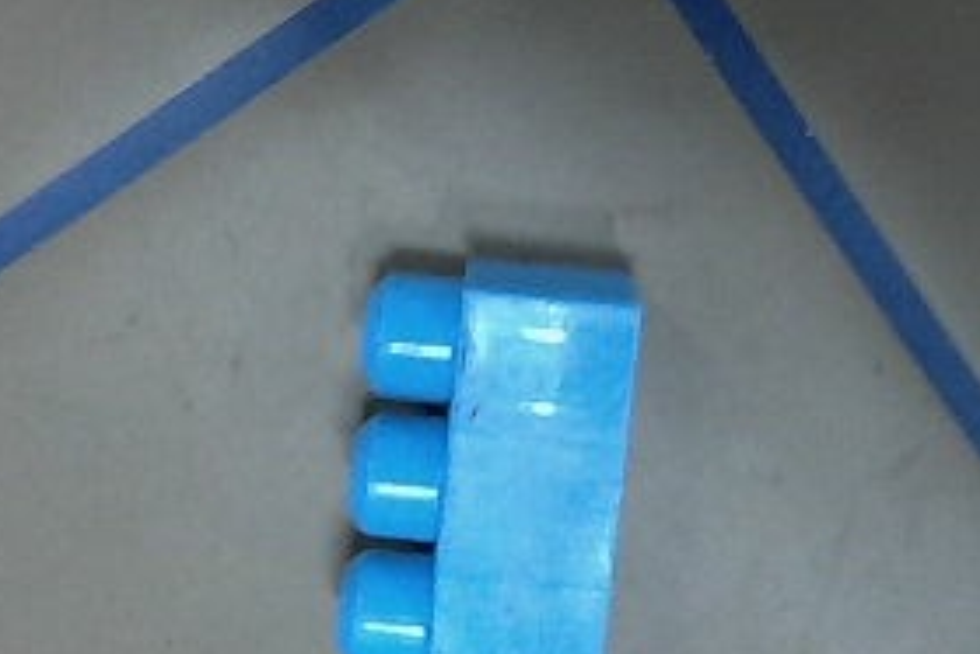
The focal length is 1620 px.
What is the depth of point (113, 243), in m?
0.354
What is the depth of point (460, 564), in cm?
33.7
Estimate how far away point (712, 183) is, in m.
0.360
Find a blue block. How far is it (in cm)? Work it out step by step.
Pixel: (509, 480)
Edge pixels: (356, 477), (618, 501)
Size in pixels = sqrt((618 - 356)**2 + (501 - 477)**2) = 263 px
Actual size ~ 5.5 cm
Depth = focal length * actual size / size in pixels = 1620 * 5.5 / 263 = 33.9 cm
